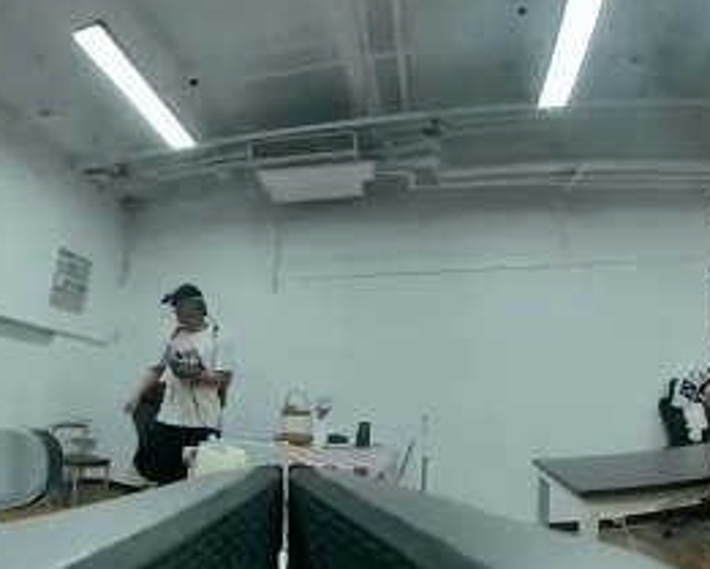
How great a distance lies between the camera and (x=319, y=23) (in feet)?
7.873

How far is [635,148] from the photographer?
3.293 meters

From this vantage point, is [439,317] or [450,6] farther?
[439,317]

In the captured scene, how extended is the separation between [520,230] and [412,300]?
111.5cm

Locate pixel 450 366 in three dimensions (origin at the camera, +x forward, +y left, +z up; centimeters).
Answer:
(320.9, -75.4, -64.4)

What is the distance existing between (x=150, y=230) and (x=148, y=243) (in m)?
0.152

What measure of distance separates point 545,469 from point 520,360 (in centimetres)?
153.3

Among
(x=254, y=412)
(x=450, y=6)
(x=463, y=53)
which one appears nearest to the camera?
(x=450, y=6)

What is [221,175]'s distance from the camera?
3685mm

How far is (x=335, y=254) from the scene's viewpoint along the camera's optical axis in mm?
3565

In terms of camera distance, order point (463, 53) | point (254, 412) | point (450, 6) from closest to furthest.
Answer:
point (450, 6) → point (463, 53) → point (254, 412)

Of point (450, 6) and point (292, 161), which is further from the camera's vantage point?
point (292, 161)

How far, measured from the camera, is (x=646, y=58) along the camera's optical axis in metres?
2.835

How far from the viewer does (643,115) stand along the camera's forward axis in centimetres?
333.4

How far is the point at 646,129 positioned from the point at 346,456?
149.93 inches

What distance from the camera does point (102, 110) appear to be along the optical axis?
2828 millimetres

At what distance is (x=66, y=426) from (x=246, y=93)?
3038 mm

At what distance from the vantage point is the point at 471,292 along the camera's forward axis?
131.02 inches

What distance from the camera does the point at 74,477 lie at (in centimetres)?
257.9

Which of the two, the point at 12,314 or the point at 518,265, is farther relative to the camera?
the point at 518,265

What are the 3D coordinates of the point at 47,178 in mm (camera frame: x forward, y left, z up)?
(2810, 2610, 890)

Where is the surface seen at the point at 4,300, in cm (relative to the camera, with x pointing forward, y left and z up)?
(239.7, 261.4, -16.7)

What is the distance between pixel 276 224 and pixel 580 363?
284.9 centimetres
